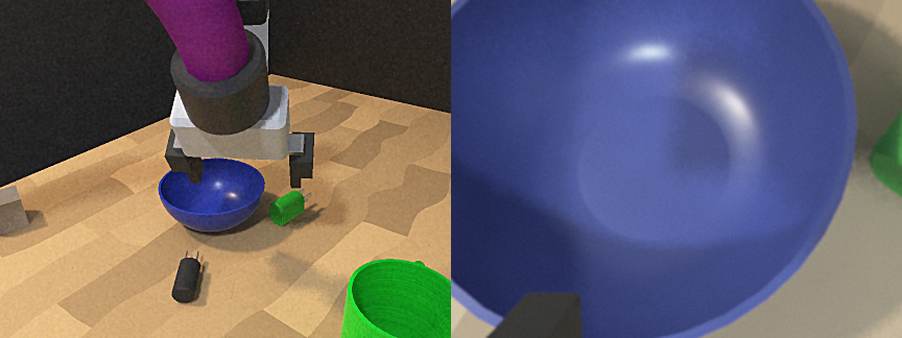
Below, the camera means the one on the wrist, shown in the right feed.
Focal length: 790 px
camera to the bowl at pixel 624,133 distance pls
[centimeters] Its depth is about 28.8 cm.
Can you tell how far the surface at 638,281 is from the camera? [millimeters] Somewhere near 266 mm.
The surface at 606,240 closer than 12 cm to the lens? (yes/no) no
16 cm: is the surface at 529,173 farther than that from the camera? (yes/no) yes
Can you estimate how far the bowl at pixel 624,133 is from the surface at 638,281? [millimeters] Around 55 mm.
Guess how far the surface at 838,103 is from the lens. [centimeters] The depth is 23.9 cm.
